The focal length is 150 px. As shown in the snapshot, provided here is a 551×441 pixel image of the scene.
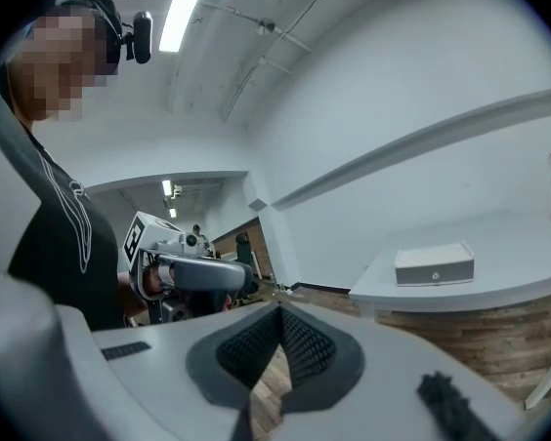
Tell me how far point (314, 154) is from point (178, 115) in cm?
206.9

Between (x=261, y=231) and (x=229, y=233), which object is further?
(x=229, y=233)

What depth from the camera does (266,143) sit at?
81.63 inches

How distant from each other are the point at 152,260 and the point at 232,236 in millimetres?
3937

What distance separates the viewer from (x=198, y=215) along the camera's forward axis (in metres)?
5.051

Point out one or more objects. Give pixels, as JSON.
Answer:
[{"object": "box", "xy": [436, 263]}]

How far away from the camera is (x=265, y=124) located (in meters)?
2.015

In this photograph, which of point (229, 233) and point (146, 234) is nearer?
point (146, 234)

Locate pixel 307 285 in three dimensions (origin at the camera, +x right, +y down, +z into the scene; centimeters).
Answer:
(48.5, 99.9, 211.1)

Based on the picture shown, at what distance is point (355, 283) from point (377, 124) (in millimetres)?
1642

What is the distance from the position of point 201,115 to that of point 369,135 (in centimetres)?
236.4

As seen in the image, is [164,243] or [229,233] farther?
[229,233]

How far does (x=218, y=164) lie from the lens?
1998 millimetres

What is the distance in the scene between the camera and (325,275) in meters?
1.817

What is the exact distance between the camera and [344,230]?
4.998 feet

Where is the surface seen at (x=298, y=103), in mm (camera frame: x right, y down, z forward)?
(262, -1405, 1508)

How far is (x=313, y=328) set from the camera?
6.4 centimetres

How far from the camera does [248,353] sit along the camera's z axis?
63 millimetres
